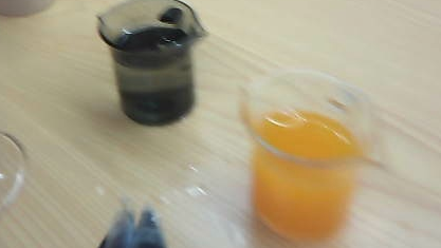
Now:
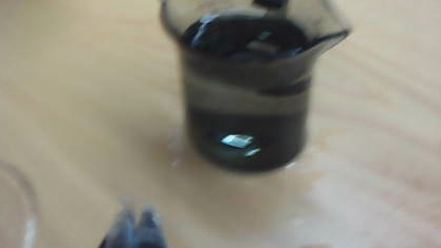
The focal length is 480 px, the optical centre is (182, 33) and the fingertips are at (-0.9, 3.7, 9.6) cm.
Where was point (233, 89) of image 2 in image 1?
[145, 73]
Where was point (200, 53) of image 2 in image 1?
[124, 52]
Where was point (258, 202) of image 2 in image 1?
[162, 141]
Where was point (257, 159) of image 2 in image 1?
[163, 117]
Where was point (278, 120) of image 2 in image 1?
[174, 91]
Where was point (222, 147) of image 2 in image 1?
[142, 111]
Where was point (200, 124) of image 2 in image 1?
[128, 99]
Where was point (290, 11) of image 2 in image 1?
[181, 23]
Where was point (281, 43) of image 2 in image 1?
[174, 43]
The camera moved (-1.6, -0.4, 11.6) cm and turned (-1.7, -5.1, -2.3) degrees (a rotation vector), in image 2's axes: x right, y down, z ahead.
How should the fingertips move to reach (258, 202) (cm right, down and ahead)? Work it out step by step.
Same point in image 1: (162, 141)
Lens distortion: small
Corrected for the turn = (162, 141) rotated by (1.7, 5.1, 2.3) degrees = (201, 126)
Disparity in y = 126 − 202 = -76 px
Pixels from centre = 126 − 33 = 93 px
Depth = (focal length × move down − pixels from centre × move ahead) ÷ disparity = (480 × (-0.4) − 93 × 11.6) ÷ (-76) = (-192 − 1078.8) ÷ (-76) = -1270.8 ÷ (-76) = 16.7 cm
Right of the camera = (x − centre x) × depth ÷ focal length = (258 − 182) × 16.7 ÷ 480 = 2.6 cm
Down from the camera = (y − centre y) × depth ÷ focal length = (202 − 33) × 16.7 ÷ 480 = 5.9 cm
From the fingertips = (right, down, depth) − fingertips = (2.6, 5.9, 16.7) − (-0.9, 3.7, 9.6) = (3.5, 2.2, 7.1) cm
Would closing now pinch that exact spot? no
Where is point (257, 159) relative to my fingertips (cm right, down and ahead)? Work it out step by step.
Same point in image 1: (163, 117)
Lens distortion: small
Corrected for the turn = (163, 117) rotated by (1.7, 5.1, 2.3) degrees = (203, 102)
Disparity in y = 102 − 159 = -57 px
Pixels from centre = 102 − 33 = 69 px
Depth = (focal length × move down − pixels from centre × move ahead) ÷ disparity = (480 × (-0.4) − 69 × 11.6) ÷ (-57) = (-192 − 800.4) ÷ (-57) = -992.4 ÷ (-57) = 17.4 cm
Right of the camera = (x − centre x) × depth ÷ focal length = (257 − 182) × 17.4 ÷ 480 = 2.7 cm
Down from the camera = (y − centre y) × depth ÷ focal length = (159 − 33) × 17.4 ÷ 480 = 4.6 cm
From the fingertips = (right, down, depth) − fingertips = (2.7, 4.6, 17.4) − (-0.9, 3.7, 9.6) = (3.6, 0.9, 7.8) cm
Would closing now pinch that exact spot? no
